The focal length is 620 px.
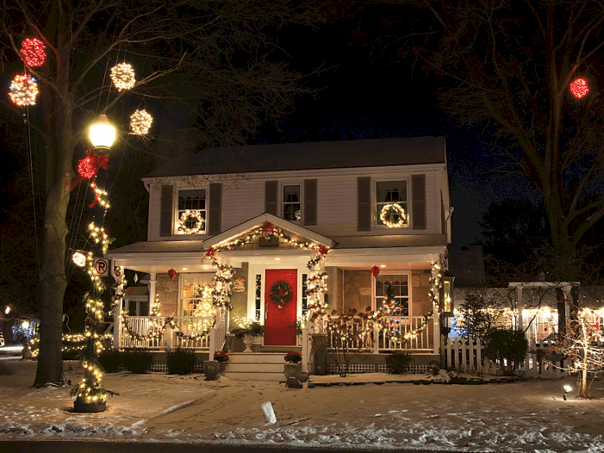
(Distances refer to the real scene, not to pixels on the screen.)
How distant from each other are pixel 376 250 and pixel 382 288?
8.46 ft

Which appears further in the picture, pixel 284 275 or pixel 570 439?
pixel 284 275

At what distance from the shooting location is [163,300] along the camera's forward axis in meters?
19.8

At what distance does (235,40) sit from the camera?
13.8 metres

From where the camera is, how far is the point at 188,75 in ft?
48.6

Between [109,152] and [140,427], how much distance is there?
4.43 m

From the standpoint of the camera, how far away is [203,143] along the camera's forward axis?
68.3 ft

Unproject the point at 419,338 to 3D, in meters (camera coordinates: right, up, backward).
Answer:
(3.24, -3.09, -17.06)

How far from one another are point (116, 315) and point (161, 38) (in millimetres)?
7937

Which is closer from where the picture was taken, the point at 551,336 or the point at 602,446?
the point at 602,446

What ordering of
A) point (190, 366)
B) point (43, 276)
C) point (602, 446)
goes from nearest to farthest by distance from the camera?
point (602, 446), point (43, 276), point (190, 366)

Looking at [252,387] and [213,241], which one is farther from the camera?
[213,241]

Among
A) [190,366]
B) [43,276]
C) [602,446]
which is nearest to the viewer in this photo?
[602,446]

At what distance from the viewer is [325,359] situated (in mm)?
15625

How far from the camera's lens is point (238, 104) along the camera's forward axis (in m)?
15.2

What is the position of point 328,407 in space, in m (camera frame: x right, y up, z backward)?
(0.46, -3.11, -10.59)

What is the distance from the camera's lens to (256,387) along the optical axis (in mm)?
13719

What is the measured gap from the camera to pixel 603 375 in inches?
616

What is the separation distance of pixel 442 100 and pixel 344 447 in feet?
43.3

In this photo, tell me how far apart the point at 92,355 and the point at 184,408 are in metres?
1.91

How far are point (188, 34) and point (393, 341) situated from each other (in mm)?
9011

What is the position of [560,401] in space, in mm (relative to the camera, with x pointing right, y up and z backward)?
(4502, -3055, -10750)

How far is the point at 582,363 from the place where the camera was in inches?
428
